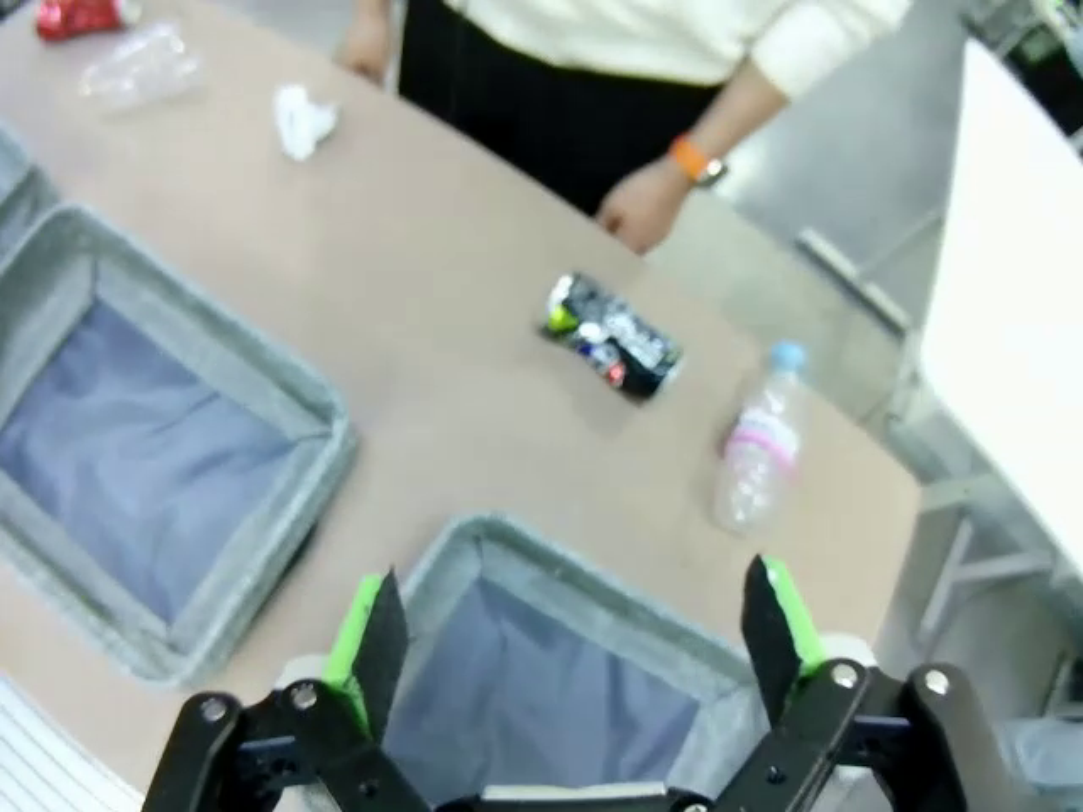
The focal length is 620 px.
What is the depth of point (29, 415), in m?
0.356
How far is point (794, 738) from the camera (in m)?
0.079
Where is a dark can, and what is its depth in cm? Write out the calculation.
Pixel: (613, 335)
Edge pixels: (549, 293), (667, 381)
Apparent size = sqrt((667 - 549)**2 + (381 - 293)**2) = 147 px
Physical size ~ 11.0 cm
Depth = focal length * physical size / apparent size = 620 * 11.0 / 147 = 46.4 cm
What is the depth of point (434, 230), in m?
0.495
